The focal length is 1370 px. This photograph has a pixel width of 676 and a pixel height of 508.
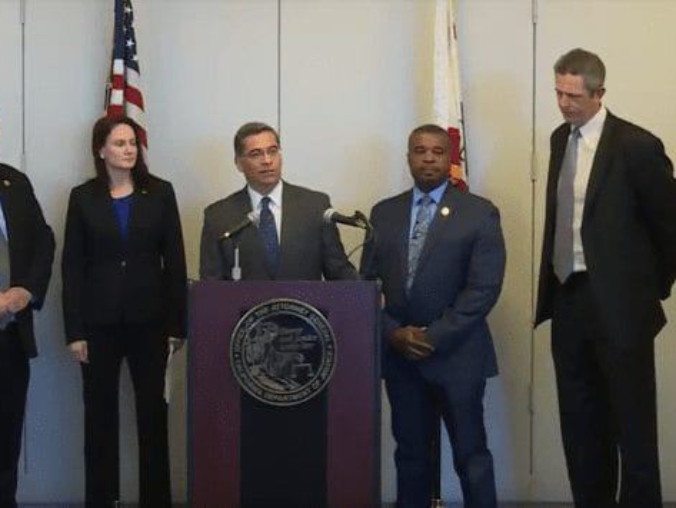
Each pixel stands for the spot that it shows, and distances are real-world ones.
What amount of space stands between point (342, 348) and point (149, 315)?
44.4 inches

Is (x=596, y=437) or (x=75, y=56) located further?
(x=75, y=56)

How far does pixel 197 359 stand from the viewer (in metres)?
4.14

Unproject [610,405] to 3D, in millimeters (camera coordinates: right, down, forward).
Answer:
(895, 497, 4550)

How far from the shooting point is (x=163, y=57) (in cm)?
570

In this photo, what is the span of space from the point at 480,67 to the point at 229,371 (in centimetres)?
212

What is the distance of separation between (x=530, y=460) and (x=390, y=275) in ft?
4.72

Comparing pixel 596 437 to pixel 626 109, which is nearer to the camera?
pixel 596 437

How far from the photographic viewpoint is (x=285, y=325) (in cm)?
411

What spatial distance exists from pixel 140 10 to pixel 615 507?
9.01 feet

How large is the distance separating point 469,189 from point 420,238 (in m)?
0.96

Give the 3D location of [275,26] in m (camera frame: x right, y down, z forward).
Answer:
(-0.26, -0.95, 5.72)

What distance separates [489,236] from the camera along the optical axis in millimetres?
4699

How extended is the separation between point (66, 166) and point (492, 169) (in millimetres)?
1760

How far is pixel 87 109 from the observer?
5.67 m

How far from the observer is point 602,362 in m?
4.50

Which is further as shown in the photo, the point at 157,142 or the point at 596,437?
the point at 157,142

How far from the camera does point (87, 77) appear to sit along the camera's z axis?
567 centimetres

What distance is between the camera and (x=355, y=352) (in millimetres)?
4138

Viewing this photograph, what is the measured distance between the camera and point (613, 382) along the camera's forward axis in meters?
4.46

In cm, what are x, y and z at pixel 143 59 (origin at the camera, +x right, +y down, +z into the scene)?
(-81, -81, 570)
